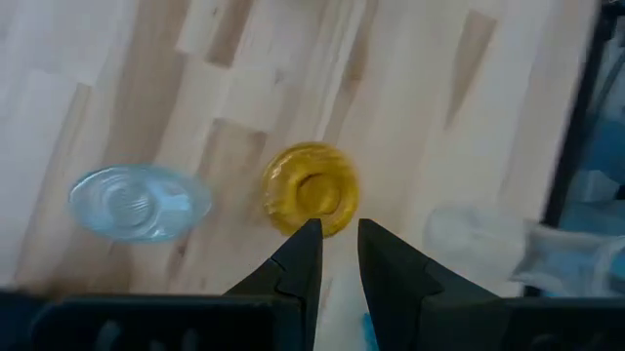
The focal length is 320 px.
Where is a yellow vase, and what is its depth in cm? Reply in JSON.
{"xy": [309, 176], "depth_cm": 17.2}
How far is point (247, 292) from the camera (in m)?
0.058
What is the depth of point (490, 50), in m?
0.293
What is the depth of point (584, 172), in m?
0.312
